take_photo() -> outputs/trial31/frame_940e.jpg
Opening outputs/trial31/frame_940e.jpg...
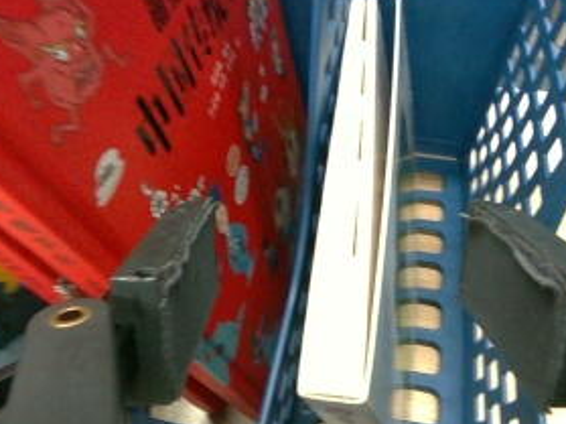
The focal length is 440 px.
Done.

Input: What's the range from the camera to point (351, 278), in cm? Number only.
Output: 11.4
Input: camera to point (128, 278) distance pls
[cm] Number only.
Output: 6.6
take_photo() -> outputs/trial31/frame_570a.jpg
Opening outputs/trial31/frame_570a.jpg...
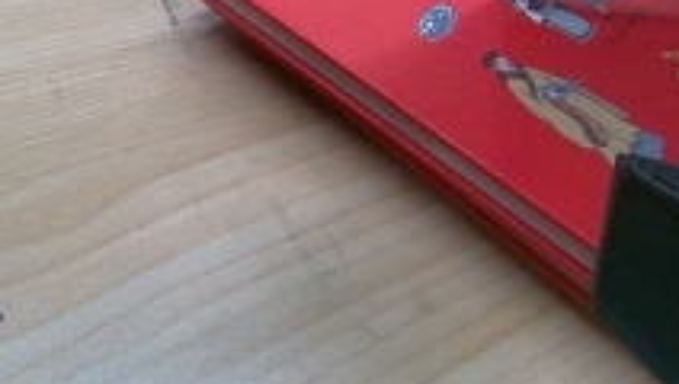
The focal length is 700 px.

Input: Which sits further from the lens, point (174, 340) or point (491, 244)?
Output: point (491, 244)
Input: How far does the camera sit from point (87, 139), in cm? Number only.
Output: 18.2
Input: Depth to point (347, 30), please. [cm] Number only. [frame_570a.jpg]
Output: 18.0
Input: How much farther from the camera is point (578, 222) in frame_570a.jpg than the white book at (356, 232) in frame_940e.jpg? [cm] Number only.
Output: 3.7
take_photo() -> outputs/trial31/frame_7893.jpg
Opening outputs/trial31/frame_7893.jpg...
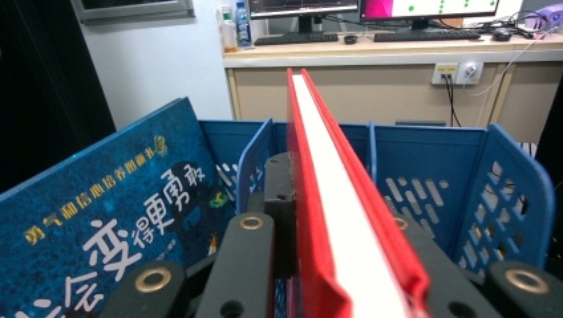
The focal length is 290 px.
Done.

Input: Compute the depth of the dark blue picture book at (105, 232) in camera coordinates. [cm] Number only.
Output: 17.0
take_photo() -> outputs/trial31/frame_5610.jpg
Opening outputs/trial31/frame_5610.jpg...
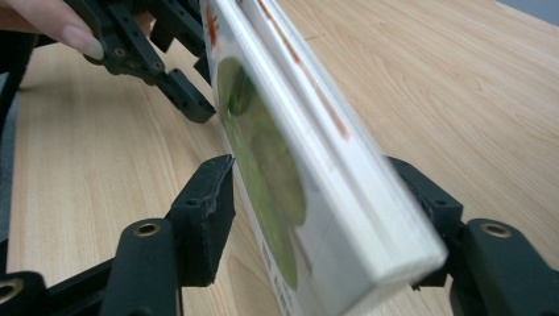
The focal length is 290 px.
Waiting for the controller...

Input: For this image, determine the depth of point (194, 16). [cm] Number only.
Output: 21.5
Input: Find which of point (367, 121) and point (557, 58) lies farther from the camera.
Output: point (557, 58)
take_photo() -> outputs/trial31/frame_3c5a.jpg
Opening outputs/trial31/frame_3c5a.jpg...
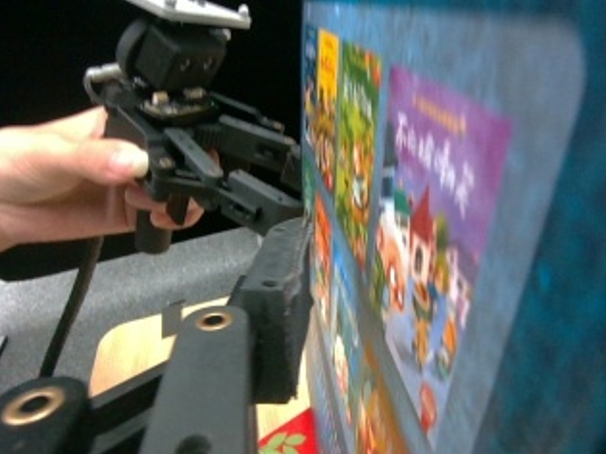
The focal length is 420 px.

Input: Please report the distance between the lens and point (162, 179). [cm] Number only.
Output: 20.0
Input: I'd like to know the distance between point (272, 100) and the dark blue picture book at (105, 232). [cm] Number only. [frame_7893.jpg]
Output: 131.6
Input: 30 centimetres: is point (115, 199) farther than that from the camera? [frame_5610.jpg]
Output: No.
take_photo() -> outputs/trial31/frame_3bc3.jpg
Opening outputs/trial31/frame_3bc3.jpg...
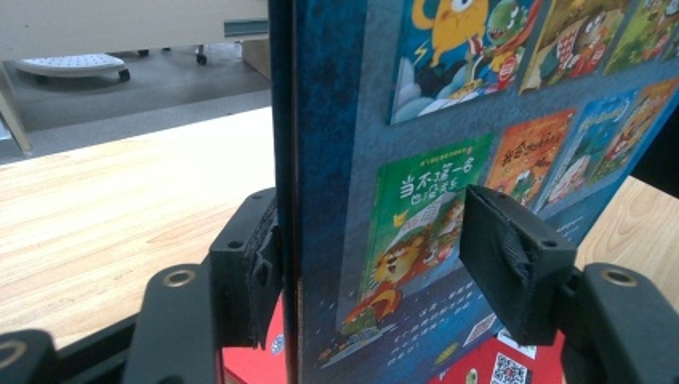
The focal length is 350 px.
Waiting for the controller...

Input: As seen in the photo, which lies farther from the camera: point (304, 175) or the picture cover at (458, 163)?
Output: picture cover at (458, 163)
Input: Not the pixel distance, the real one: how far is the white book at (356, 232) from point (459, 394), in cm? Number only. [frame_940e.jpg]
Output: 13.8
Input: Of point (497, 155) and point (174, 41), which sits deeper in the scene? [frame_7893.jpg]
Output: point (174, 41)
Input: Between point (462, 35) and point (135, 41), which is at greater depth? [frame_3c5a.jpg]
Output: point (135, 41)
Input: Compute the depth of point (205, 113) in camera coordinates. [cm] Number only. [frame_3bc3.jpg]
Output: 160.7
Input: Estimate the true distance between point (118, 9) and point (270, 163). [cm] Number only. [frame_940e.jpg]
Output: 11.1
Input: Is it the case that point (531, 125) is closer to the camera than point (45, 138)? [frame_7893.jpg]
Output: Yes.
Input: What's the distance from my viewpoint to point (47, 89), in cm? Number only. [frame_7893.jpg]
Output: 128.3
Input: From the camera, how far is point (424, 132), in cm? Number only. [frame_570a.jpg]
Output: 16.9
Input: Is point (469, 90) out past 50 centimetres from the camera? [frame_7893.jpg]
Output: Yes.
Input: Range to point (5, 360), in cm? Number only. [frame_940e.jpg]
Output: 19.4
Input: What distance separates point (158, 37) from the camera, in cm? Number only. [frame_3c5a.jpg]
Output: 21.9
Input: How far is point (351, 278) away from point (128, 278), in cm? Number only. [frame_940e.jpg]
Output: 6.3
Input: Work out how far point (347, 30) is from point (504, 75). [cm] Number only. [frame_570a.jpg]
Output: 4.0
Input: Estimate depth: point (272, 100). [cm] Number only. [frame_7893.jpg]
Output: 144.0
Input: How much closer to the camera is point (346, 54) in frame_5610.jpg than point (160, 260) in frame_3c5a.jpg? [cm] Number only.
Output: 133.5
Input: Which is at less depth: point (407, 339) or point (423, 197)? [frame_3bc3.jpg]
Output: point (423, 197)
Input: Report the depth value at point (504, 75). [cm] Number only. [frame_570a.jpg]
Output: 18.0
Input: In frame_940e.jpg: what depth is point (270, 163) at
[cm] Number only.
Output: 20.1
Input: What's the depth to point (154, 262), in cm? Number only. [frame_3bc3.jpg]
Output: 30.4
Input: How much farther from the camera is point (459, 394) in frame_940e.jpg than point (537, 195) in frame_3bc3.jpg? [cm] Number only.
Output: 4.8
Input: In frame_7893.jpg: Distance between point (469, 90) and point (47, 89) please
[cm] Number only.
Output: 184.2
